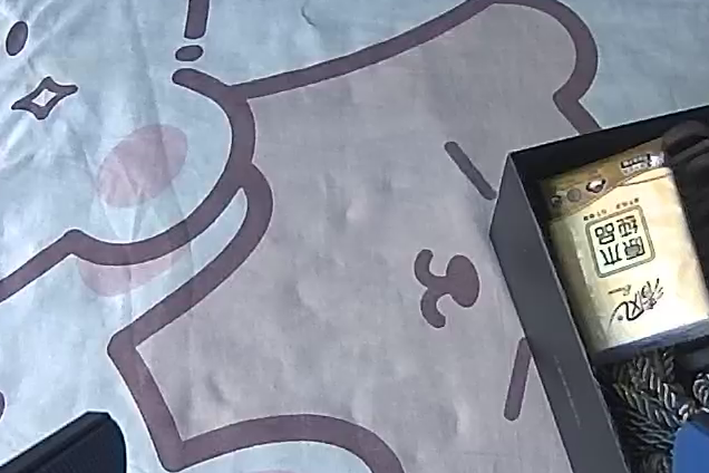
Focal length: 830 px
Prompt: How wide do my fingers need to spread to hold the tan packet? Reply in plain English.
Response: Edge to edge, the tan packet spans 5.2 cm.

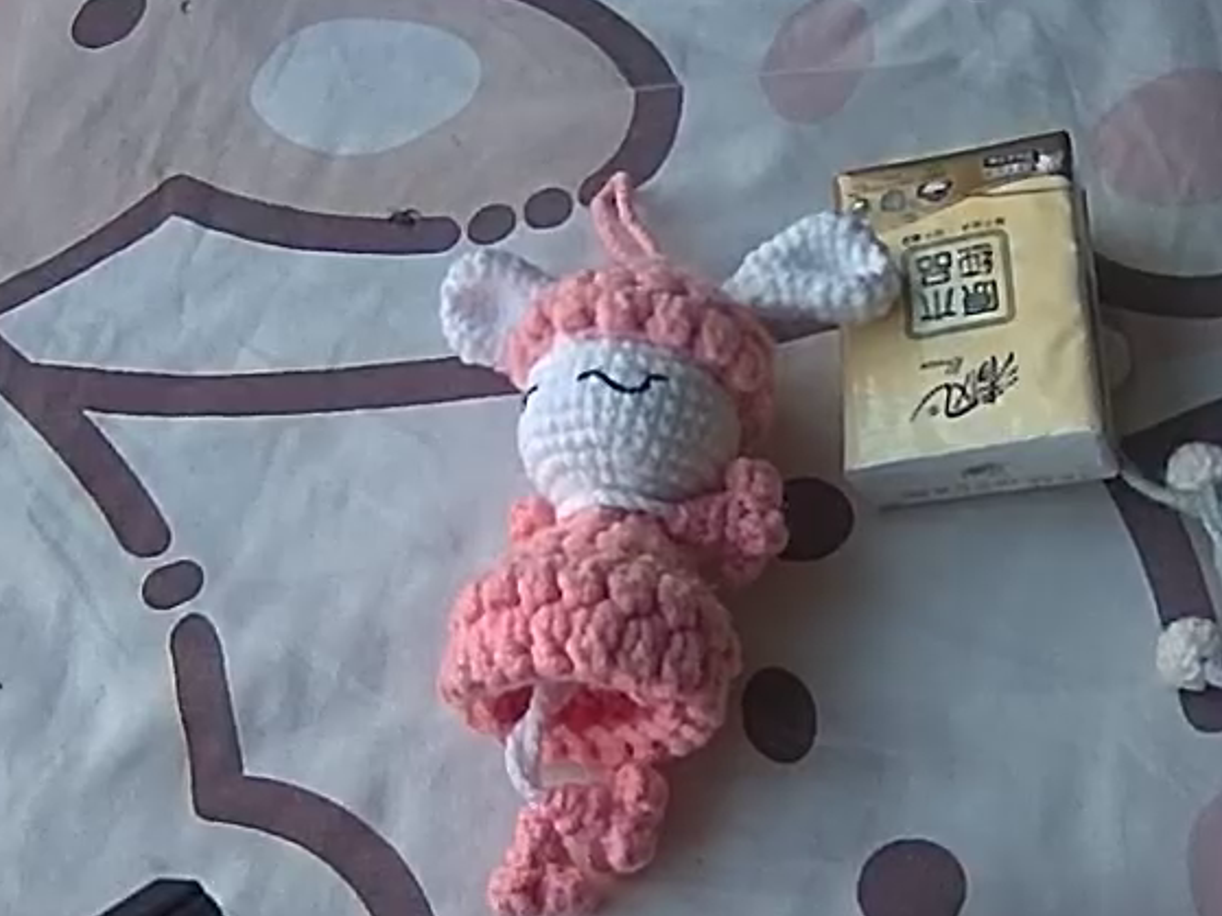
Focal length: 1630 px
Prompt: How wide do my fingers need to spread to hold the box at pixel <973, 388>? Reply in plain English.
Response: Edge to edge, the box at pixel <973, 388> spans 5.3 cm.

